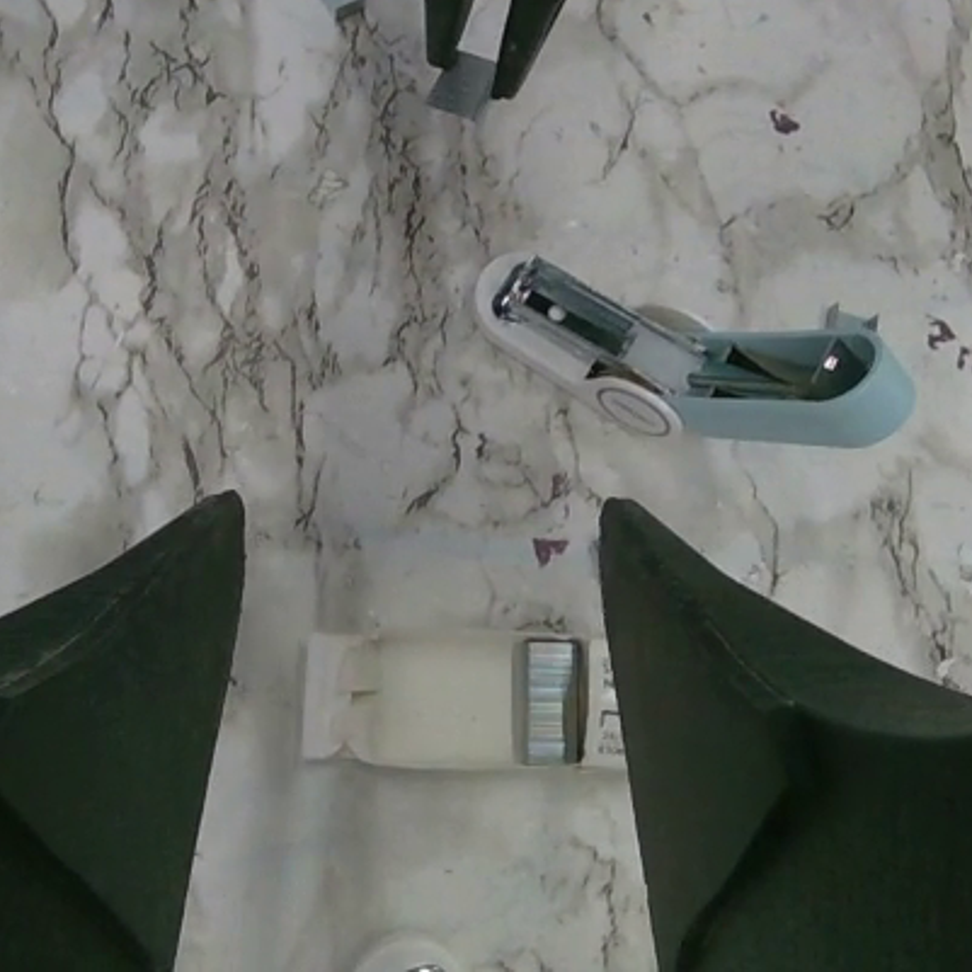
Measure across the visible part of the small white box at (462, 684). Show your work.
Actual size ~ 3.2 cm
Opposite edges: (462, 631), (462, 769)
Size in the image = 769 - 631 = 138 px
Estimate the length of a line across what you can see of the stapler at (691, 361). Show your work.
Actual size ~ 10.8 cm
Opposite edges: (481, 325), (916, 400)
Size in the image = sqrt((916 - 481)**2 + (400 - 325)**2) = 441 px
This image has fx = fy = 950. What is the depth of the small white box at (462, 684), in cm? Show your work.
Depth = focal length * actual size / size in the image = 950 * 3.2 / 138 = 22.0 cm
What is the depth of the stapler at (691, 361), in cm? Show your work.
Depth = focal length * actual size / size in the image = 950 * 10.8 / 441 = 23.3 cm
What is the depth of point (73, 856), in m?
0.082
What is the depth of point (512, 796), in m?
0.230
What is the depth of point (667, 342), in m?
0.246
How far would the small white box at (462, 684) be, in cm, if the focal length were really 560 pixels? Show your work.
Depth = focal length * actual size / size in the image = 560 * 3.2 / 138 = 13.0 cm
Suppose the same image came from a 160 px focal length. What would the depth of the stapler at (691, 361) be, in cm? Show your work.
Depth = focal length * actual size / size in the image = 160 * 10.8 / 441 = 3.9 cm
